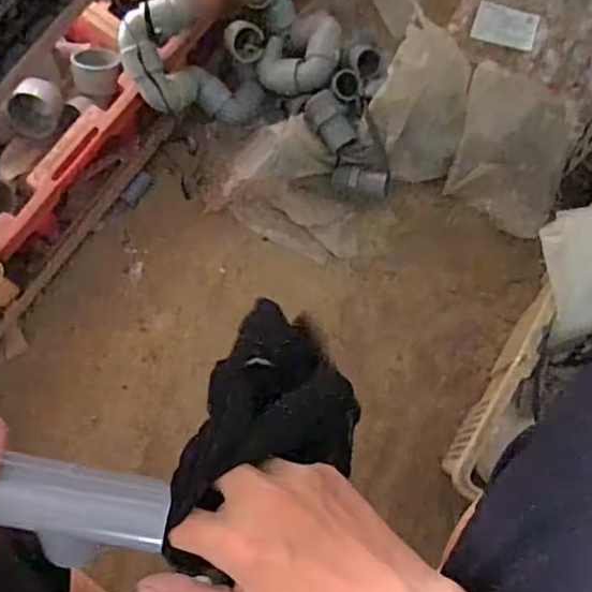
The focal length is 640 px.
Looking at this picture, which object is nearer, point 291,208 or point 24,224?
point 24,224

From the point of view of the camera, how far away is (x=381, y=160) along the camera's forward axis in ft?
3.062

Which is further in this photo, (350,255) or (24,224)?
(350,255)

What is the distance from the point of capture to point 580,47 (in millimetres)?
1045

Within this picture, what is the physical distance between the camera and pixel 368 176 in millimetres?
942

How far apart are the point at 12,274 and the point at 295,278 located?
0.416 metres

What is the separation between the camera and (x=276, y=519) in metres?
0.279

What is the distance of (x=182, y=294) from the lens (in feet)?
3.232

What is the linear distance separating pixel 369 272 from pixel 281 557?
734mm

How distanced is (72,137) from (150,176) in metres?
0.146

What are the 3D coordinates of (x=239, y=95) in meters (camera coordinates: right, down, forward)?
(-0.084, -0.298, 0.989)

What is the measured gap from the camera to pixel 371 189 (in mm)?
946

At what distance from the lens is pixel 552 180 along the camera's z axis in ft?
3.344

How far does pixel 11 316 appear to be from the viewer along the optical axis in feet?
3.108

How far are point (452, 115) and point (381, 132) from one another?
0.113 meters

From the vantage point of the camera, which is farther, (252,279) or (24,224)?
(252,279)

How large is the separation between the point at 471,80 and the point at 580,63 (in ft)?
0.674

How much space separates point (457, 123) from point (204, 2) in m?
0.388

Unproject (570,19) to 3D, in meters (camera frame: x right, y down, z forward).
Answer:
(0.429, -0.430, 1.038)

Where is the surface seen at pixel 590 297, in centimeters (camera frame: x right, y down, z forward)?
(32.6, 0.2, 71.2)

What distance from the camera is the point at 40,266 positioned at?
96.1cm
